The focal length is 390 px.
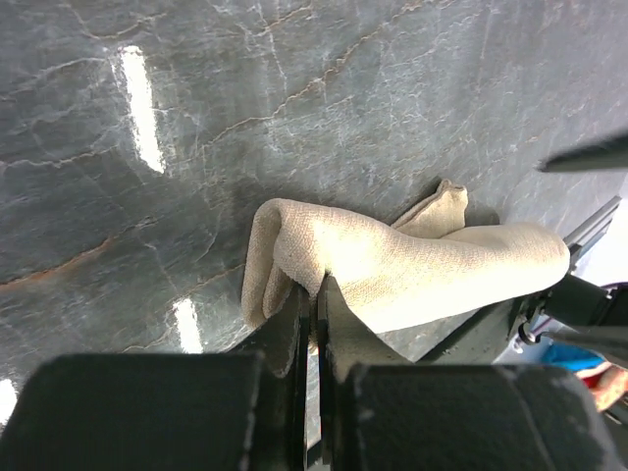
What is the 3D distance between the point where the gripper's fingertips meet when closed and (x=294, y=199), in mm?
34

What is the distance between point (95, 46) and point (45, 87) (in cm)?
1.4

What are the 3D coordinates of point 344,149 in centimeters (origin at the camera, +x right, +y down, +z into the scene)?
(1.0, -3.5, 15.6)

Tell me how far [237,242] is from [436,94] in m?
0.12

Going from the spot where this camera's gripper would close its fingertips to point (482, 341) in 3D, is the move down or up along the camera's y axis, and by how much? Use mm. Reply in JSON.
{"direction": "down", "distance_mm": 95}

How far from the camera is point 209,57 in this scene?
105 mm

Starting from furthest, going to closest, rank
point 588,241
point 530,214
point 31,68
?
point 588,241
point 530,214
point 31,68

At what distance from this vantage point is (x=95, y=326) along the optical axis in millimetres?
115

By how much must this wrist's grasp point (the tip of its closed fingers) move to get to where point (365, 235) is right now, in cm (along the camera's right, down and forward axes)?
(2.0, -1.9, 0.4)

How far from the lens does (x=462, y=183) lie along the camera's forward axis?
238 mm

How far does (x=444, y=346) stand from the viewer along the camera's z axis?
343 millimetres

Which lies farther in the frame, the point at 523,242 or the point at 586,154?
the point at 523,242

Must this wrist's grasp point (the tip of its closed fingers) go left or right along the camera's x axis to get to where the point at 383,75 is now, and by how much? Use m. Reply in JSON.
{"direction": "right", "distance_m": 0.027}

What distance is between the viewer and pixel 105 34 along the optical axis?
0.287ft

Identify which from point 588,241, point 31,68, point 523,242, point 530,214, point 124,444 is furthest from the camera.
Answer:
point 588,241

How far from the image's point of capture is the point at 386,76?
15.4 centimetres

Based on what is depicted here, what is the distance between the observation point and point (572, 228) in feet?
1.67

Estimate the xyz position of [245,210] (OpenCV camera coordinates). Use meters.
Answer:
(-0.026, -0.009, 0.135)

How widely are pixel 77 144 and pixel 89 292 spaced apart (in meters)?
0.04

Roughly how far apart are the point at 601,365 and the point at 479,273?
0.74 metres

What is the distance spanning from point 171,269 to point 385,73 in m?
0.11

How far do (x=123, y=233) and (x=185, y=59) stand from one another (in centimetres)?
5.1

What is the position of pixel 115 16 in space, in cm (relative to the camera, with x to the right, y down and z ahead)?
(-4.7, -5.1, 8.7)

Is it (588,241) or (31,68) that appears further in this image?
(588,241)

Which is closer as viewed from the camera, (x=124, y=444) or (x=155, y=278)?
(x=124, y=444)

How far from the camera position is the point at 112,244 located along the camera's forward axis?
0.11 meters

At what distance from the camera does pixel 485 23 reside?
185 mm
